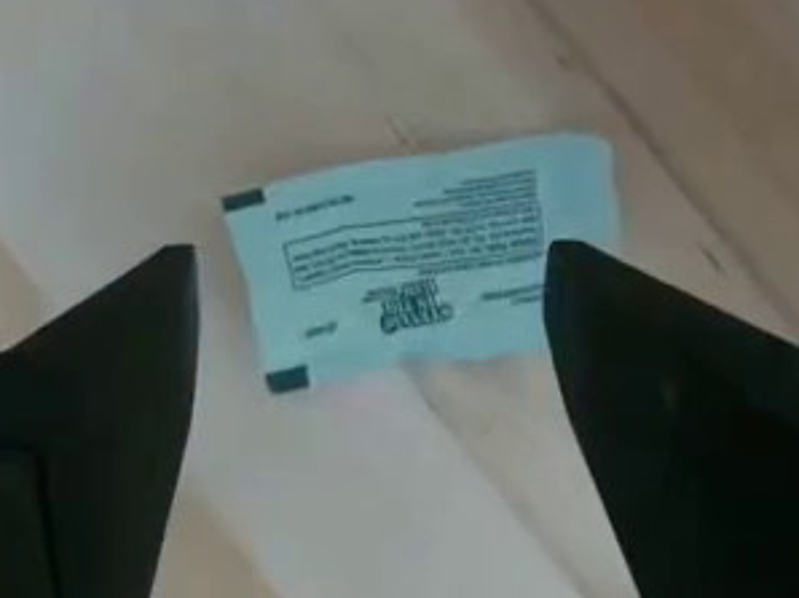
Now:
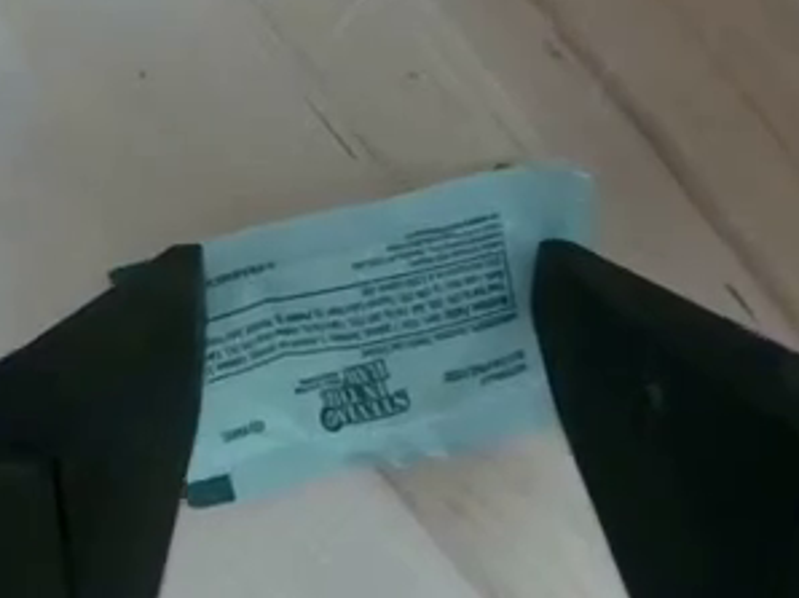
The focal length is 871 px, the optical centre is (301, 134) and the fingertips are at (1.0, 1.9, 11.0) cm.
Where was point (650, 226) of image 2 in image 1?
[643, 200]
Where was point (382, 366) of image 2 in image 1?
[433, 283]
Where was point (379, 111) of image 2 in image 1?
[421, 94]
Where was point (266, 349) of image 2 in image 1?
[343, 265]
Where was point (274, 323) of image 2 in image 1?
[350, 245]
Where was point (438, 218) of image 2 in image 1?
[486, 170]
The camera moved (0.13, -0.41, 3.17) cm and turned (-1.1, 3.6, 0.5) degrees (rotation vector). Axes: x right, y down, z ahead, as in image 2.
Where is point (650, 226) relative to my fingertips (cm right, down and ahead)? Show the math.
In image 1: (643, 200)
Lens distortion: small
Corrected for the turn = (643, 200) rotated by (1.1, -3.6, -0.5) degrees = (581, 179)
Shift in x = 581 − 650 = -69 px
Pixels from centre = 581 − 301 = 280 px
Depth = (focal length × move right − pixels from centre × move ahead) / shift = (871 × 0.13 − 280 × 3.17) / (-69) = (113.23 − 887.6) / (-69) = -774.37 / (-69) = 11.2 cm
Right of the camera = (x − centre x) × depth / focal length = (650 − 301) × 11.2 / 871 = 4.5 cm
Down from the camera = (y − centre y) × depth / focal length = (226 − 134) × 11.2 / 871 = 1.2 cm
From the fingertips = (right, down, depth) − fingertips = (4.5, 1.2, 11.2) − (1.0, 1.9, 11.0) = (3.5, -0.7, 0.2) cm
Between the fingers? maybe
